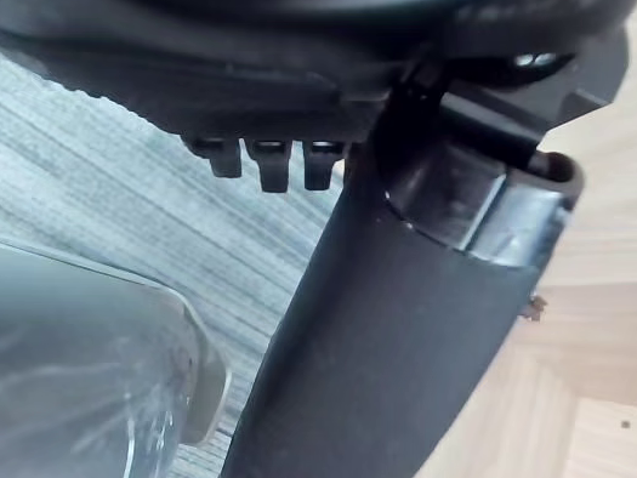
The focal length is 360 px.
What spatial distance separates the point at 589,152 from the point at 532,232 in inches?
12.27

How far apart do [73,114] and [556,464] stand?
0.87 m

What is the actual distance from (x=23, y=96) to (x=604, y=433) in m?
0.93

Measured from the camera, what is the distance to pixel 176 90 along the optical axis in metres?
0.06

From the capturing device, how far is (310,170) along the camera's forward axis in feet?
0.44

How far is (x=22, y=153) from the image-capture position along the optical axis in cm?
38.4

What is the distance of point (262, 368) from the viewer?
65 millimetres

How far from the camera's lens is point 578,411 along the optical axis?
624 millimetres

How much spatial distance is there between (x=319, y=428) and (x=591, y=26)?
6.8 cm

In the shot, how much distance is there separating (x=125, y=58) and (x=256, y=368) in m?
0.46

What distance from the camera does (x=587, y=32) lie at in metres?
0.05

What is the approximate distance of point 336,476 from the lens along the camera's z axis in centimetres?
6.2

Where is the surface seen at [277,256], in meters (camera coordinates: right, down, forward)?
(-0.058, 0.025, 0.502)

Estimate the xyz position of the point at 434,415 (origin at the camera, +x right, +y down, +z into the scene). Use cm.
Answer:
(1.9, 2.9, 5.8)

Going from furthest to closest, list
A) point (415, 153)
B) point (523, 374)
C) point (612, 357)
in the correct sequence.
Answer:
point (523, 374), point (612, 357), point (415, 153)

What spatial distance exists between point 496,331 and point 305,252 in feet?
1.55

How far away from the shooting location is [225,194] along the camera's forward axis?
1.578 feet

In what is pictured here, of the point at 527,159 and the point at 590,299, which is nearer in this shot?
the point at 527,159

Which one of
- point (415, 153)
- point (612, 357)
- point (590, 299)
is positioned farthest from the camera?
point (612, 357)

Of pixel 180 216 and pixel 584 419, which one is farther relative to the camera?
pixel 584 419

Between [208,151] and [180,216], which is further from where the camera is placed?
[180,216]

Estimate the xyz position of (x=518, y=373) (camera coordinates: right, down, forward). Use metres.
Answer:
(0.322, 0.217, 0.582)

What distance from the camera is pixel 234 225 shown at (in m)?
0.48
